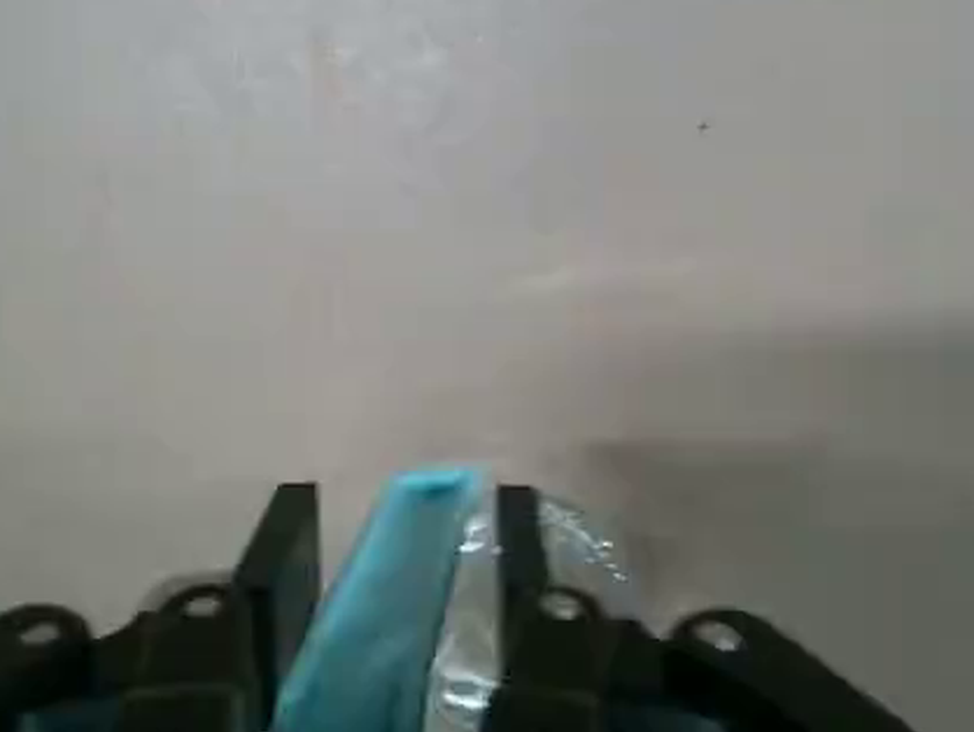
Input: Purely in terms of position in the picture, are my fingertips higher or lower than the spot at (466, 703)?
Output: Higher
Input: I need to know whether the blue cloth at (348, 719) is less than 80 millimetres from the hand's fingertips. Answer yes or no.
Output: Yes
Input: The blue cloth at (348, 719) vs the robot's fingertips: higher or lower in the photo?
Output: Lower
